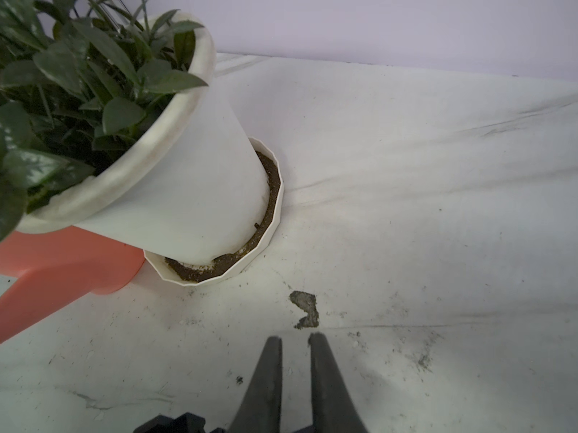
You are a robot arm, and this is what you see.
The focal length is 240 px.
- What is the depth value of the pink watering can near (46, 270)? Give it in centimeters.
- 20.0 centimeters
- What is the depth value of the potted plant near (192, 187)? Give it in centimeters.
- 15.0 centimeters
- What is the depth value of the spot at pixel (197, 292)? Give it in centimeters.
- 22.3 centimeters
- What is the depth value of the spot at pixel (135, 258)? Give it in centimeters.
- 25.8 centimeters
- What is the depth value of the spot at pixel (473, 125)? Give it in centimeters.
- 20.0 centimeters
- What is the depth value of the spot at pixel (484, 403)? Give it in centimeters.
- 13.8 centimeters
